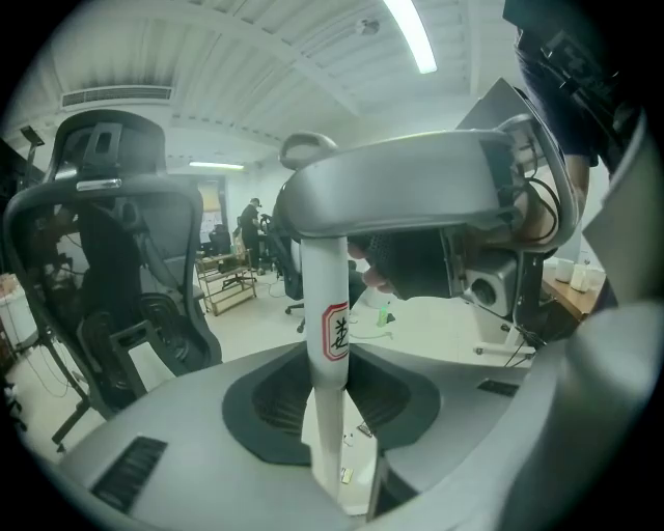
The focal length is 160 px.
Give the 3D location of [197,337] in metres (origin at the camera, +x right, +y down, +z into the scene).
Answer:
(-0.436, 0.262, 0.404)

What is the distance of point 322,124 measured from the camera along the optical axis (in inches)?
96.50

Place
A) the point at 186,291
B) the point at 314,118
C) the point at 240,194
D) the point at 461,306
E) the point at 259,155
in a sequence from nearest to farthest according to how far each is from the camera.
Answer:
the point at 186,291, the point at 461,306, the point at 314,118, the point at 259,155, the point at 240,194

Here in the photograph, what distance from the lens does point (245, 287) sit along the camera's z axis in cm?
219.2

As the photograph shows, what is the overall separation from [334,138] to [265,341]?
3192mm

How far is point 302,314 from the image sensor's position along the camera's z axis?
1694mm

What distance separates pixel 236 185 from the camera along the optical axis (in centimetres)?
379.8

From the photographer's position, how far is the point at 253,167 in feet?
13.13

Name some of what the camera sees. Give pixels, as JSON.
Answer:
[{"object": "broom handle", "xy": [326, 279]}]

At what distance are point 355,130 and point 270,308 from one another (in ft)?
9.84

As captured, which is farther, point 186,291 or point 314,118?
point 314,118

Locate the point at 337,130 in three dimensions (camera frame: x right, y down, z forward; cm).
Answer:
(18.3, -230.7, 230.4)

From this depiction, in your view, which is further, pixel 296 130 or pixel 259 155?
pixel 259 155

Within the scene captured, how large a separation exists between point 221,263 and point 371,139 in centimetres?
306.5

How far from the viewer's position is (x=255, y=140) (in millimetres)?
2467

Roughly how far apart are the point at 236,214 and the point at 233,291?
114.70 inches

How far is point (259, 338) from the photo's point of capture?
1.28m

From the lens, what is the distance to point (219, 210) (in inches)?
144.45
